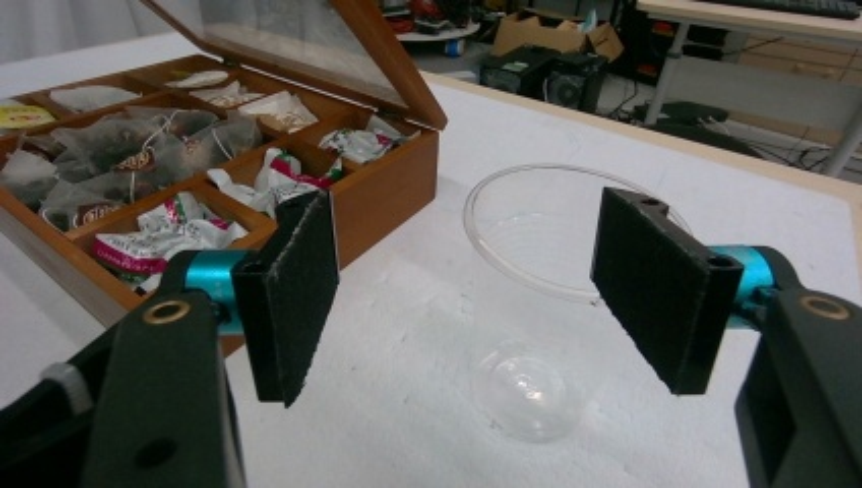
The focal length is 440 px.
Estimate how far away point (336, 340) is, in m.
0.21
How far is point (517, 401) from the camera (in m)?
0.16
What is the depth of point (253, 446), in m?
0.17
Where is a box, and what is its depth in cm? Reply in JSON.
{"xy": [340, 64], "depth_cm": 28.7}
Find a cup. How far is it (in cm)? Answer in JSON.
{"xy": [539, 358], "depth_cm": 13.9}
